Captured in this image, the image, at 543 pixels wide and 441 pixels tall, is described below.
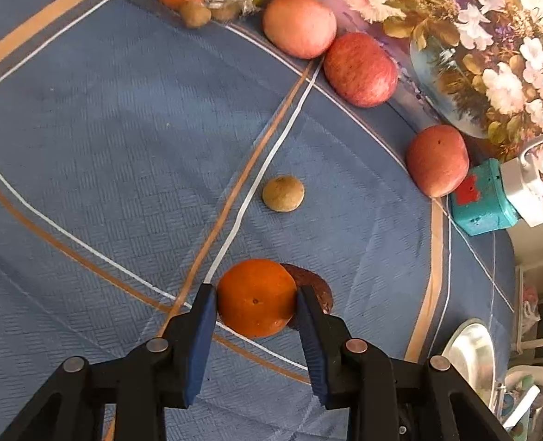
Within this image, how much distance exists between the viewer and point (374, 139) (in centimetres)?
26.4

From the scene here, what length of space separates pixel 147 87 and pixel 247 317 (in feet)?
0.51

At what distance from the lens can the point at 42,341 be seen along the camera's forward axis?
0.323ft

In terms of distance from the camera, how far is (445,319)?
0.825 ft

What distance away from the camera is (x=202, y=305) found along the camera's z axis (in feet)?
0.33

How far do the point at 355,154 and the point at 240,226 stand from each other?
0.13 m

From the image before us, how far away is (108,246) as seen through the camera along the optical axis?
0.427ft

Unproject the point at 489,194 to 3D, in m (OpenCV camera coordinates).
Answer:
(0.272, -0.031, 0.276)

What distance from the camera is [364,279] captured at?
0.21 metres

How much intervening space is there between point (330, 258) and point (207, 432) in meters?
0.14

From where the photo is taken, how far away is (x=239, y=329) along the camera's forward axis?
115 millimetres

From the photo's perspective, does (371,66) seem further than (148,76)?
Yes

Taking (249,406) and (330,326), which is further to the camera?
(249,406)

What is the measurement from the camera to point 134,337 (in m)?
0.12

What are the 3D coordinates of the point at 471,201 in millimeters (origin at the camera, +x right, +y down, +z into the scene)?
(260, -24, 303)

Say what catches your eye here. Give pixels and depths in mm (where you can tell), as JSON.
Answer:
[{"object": "small tan fruit", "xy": [283, 193], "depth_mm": 176}, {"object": "dark brown wrinkled fruit", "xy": [315, 288]}, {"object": "orange tangerine", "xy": [255, 305], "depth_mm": 112}]

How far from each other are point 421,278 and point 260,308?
198 millimetres

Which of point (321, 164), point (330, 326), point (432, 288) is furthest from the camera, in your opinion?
point (432, 288)
